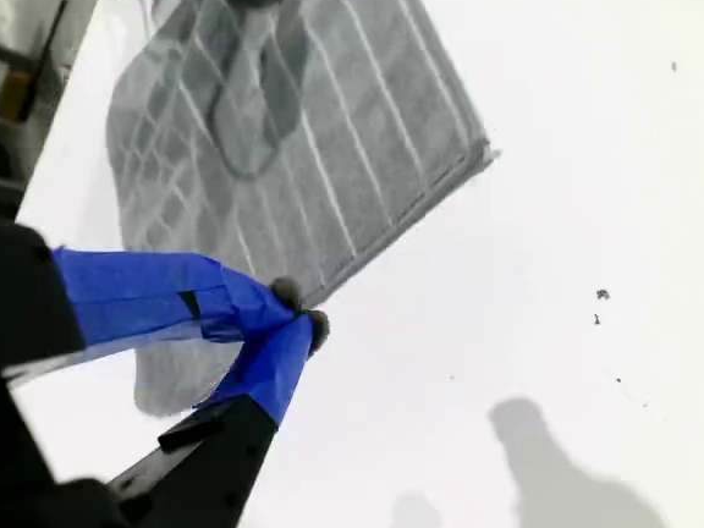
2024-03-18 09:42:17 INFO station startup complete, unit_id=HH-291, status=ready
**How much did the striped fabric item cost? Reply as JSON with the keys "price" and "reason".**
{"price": null, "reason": "The photo does not show what it cost, so I can't tell."}

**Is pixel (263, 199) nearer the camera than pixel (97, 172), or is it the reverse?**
pixel (263, 199)

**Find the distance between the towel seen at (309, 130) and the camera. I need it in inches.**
11.8

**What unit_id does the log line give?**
HH-291

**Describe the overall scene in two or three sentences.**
A gripper with blue-covered fingers and dark tips is at the edge of a grey striped cloth lying on a white surface. Small dark specks and soft shadows are visible on the surface, and a darker, blurry background shows in the upper left corner.

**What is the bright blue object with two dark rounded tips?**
The gripper's fingers

